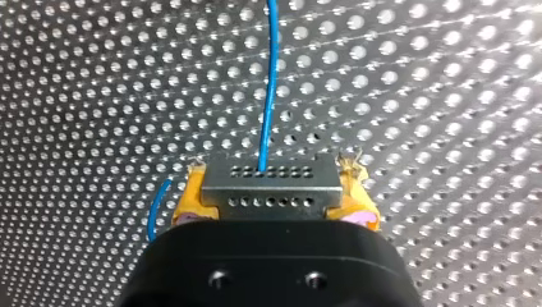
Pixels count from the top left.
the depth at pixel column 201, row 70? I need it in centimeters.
32.5
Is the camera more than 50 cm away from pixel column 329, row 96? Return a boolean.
False
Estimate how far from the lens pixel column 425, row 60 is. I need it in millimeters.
258
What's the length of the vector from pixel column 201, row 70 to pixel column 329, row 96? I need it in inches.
4.4
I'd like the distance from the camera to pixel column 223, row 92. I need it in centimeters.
32.4
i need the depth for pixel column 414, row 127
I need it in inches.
10.9
